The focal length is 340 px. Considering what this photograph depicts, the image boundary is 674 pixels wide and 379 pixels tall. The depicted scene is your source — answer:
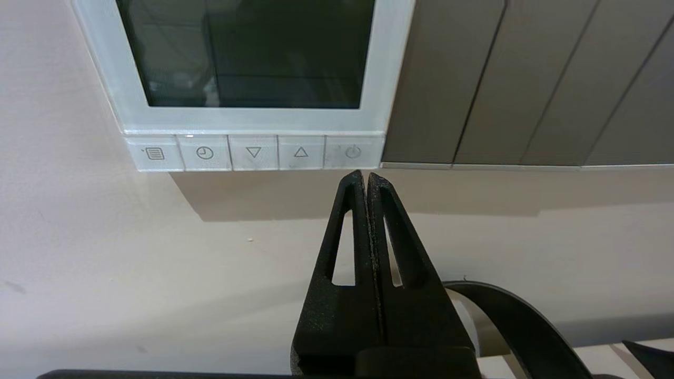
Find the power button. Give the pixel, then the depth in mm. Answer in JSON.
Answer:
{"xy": [353, 151], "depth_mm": 119}

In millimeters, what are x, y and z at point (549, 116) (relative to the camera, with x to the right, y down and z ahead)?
(76, -28, 121)

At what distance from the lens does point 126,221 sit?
15.3 cm

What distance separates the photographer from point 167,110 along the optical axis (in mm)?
102

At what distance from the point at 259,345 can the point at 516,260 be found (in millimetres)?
188

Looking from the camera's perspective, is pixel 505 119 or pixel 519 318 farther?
pixel 519 318

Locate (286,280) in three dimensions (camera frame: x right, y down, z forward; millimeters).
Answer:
(-30, 50, 199)

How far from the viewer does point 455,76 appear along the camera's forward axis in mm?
108

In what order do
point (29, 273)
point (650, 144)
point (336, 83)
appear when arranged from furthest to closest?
point (29, 273)
point (650, 144)
point (336, 83)

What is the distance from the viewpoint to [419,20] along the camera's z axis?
0.10 m

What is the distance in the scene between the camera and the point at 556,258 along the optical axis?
220 mm

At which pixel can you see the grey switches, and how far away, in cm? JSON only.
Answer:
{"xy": [521, 79], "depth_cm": 11.1}

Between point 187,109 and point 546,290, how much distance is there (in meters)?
0.26

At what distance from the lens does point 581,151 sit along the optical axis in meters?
0.13

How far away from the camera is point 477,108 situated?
0.12 metres

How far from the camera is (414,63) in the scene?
10.4 centimetres

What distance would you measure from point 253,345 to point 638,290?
0.30 metres

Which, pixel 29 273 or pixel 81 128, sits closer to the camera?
pixel 81 128

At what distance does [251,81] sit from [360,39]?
0.03m
